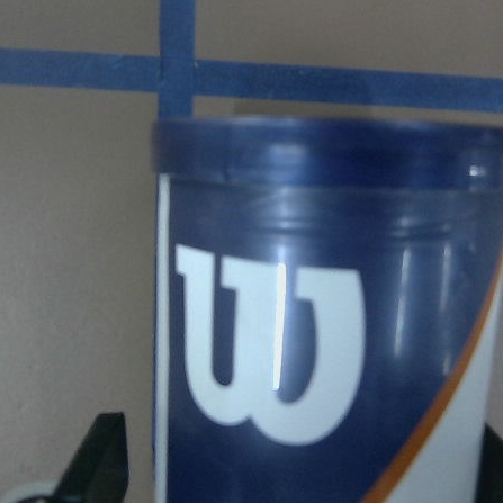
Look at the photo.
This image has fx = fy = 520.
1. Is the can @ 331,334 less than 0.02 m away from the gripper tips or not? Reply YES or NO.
NO
